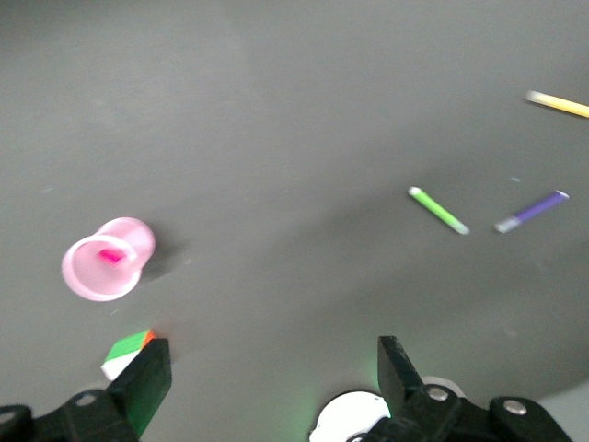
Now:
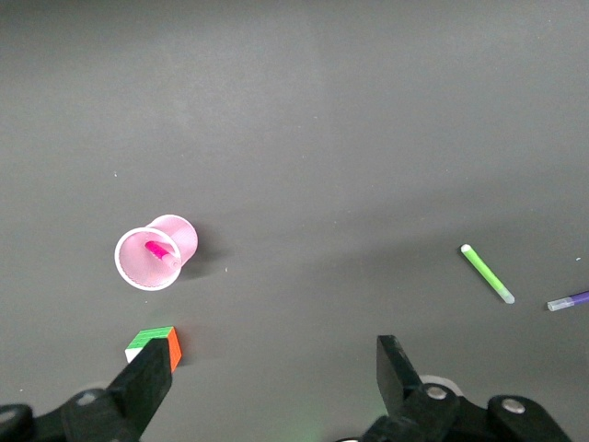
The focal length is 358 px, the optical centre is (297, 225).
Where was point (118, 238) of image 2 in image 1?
[65, 254]
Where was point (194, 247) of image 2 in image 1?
[152, 245]
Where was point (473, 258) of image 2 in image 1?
[422, 198]
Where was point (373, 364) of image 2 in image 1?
[351, 318]
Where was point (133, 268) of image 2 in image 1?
[90, 281]
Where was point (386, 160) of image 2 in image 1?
[323, 120]
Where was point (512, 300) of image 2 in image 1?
[465, 230]
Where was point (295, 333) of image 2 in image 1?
[271, 307]
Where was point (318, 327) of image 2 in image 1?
[292, 296]
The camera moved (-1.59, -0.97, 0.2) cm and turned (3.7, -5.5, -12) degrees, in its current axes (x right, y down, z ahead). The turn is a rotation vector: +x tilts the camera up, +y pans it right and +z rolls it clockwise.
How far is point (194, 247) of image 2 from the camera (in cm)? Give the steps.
Match in image 1: (152, 245)
Lens distortion: small
Without the rotation = (152, 245) rotated by (-3.7, 5.5, 12) degrees = (187, 241)
Shift in x = 187 - 194 = -7 px, too small to triangulate
Estimated depth ≈ 56.2 cm
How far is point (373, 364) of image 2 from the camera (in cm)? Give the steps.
Match in image 1: (351, 318)
Lens distortion: small
Without the rotation = (351, 318) rotated by (-3.7, 5.5, 12) degrees = (364, 358)
Shift in x = 364 - 373 = -9 px, too small to triangulate
Estimated depth ≈ 62.4 cm
